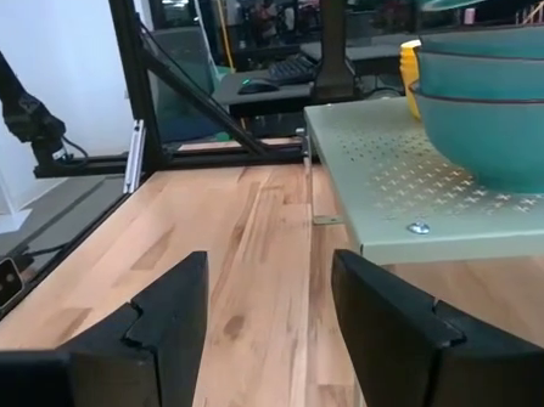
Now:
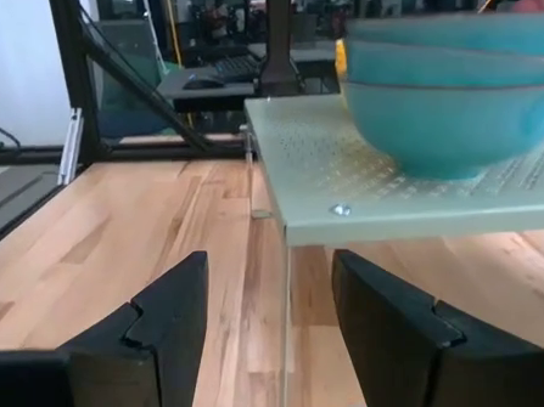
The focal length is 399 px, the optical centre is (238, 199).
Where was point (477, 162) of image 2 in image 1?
out of view
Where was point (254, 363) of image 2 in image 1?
[324, 375]
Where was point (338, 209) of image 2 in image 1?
[416, 227]
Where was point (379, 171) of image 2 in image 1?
[455, 184]
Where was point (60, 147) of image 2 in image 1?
[124, 157]
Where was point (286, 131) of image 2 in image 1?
[351, 141]
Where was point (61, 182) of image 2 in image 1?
[126, 191]
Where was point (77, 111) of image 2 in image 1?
[139, 122]
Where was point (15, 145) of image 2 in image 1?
[83, 156]
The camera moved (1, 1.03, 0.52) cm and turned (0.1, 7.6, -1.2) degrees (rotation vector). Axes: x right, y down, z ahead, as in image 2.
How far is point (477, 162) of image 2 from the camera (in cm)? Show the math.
In image 1: out of view, so can't triangulate
Estimated depth ≈ 19.7 cm
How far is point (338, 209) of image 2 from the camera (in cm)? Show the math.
In image 1: (416, 227)
Lens distortion: small
Without the rotation = (416, 227) rotated by (-0.1, -7.6, 1.2) degrees = (355, 229)
Disparity in y = 229 - 209 = 20 px
Pixels from centre = 229 - 199 = 30 px
Depth = (focal length * move down - pixels from centre * move ahead) / disparity = (399 * 1.03 - 30 * 0.52) / 20 = (410.97 - 15.6) / 20 = 395.37 / 20 = 19.8 cm
